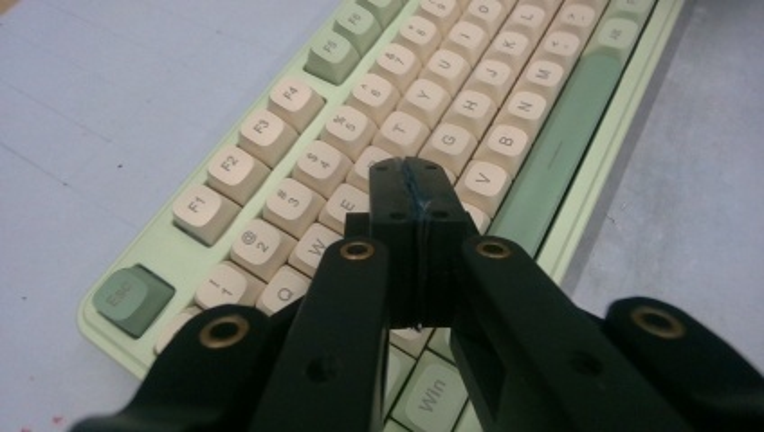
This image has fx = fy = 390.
(1) In Hebrew reading order, which of the long green space bar or the green Esc key near column 134, row 299 would be read first?
[A] the green Esc key
[B] the long green space bar
Solution: B
(2) If the photo were rotated 180 degrees, which side of the green Esc key near column 134, row 299 would the long green space bar be on, left or right?
[A] right
[B] left
Solution: B
